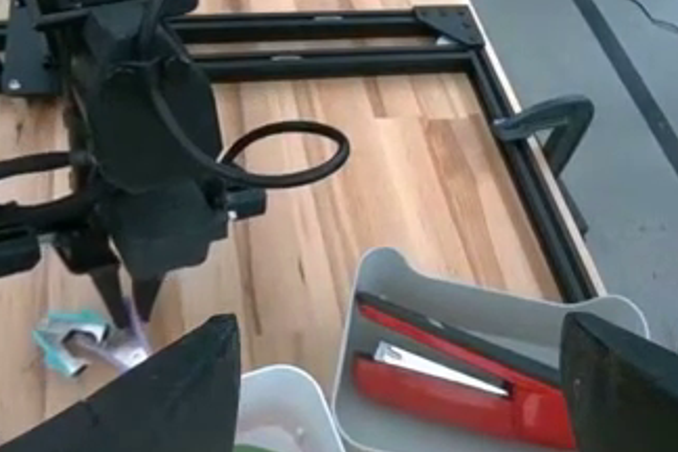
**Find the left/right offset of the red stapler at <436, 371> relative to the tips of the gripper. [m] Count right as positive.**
+0.049

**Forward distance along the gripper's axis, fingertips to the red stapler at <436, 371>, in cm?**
28.7

